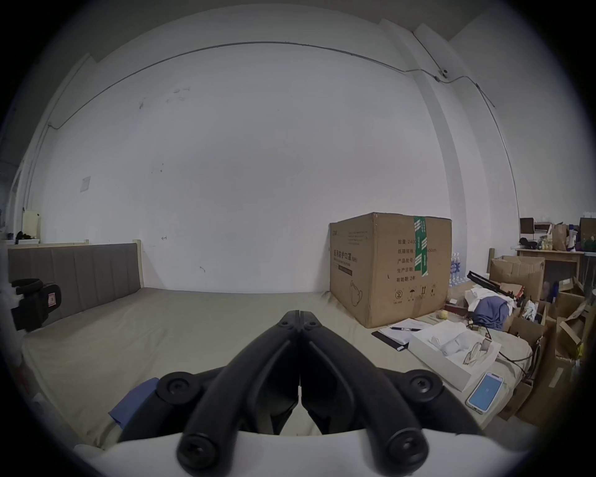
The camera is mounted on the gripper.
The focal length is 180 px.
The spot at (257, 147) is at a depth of 47.2 inches.
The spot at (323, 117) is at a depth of 49.8 inches.
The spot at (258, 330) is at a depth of 25.6 inches.
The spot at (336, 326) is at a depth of 27.5 inches.
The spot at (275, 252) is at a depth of 48.0 inches.
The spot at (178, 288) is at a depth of 43.8 inches.
